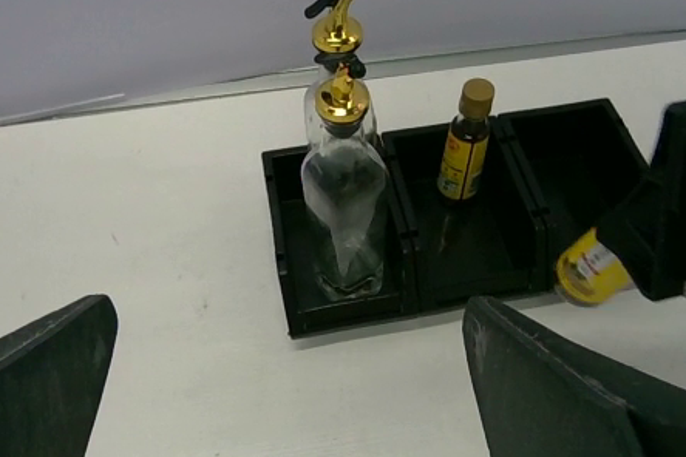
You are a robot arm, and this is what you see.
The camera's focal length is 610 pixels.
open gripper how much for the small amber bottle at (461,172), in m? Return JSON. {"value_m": 0.04}
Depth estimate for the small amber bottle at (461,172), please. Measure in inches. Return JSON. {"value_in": 24}
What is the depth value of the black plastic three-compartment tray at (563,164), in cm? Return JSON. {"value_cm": 67}
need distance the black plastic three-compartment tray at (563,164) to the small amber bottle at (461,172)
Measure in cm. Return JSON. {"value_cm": 15}
